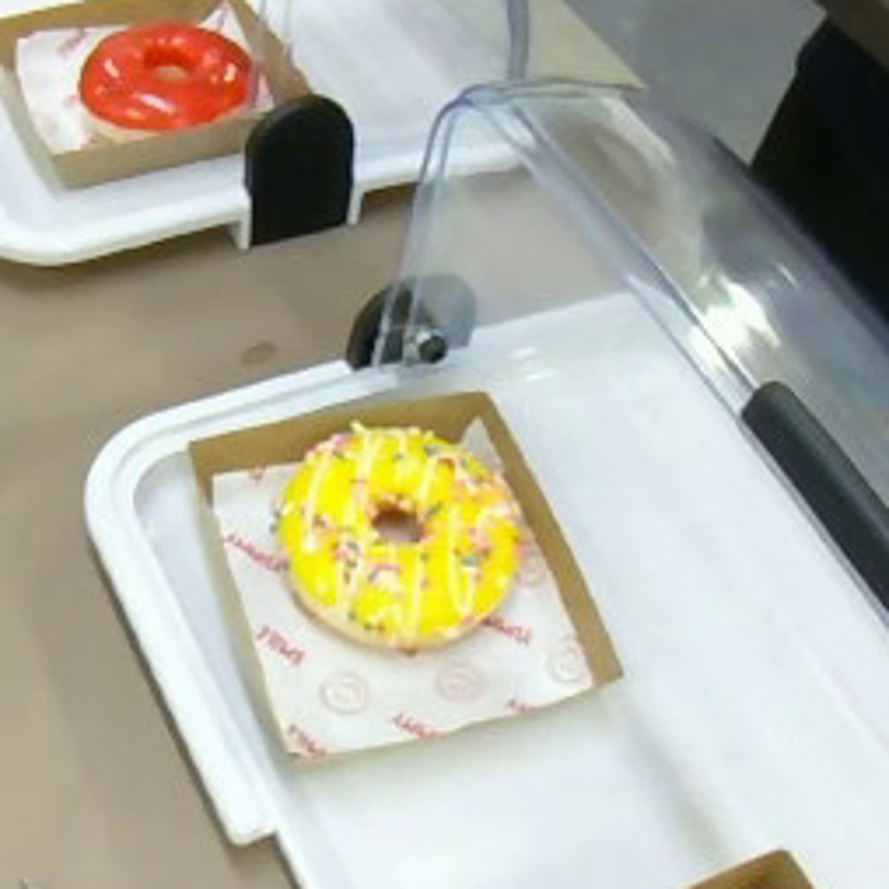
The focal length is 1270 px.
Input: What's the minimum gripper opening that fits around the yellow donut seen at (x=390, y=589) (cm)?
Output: 9.2 cm
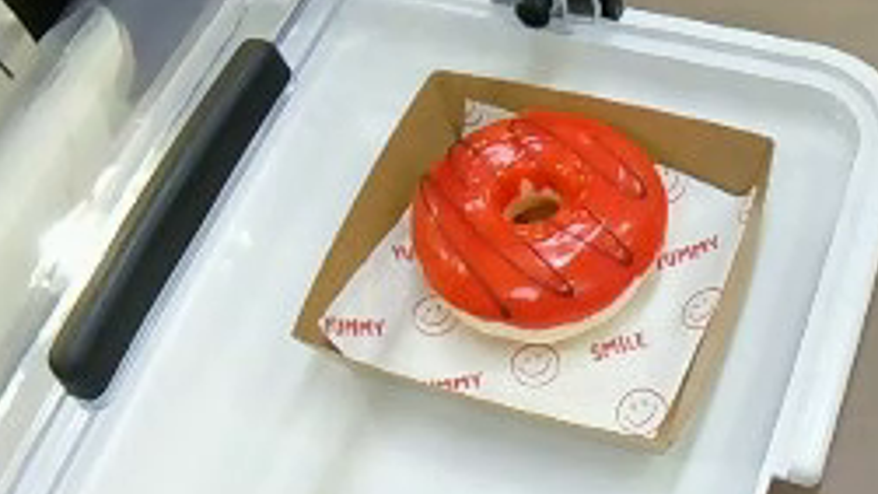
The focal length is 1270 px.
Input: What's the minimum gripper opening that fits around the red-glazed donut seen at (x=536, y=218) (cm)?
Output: 9.0 cm
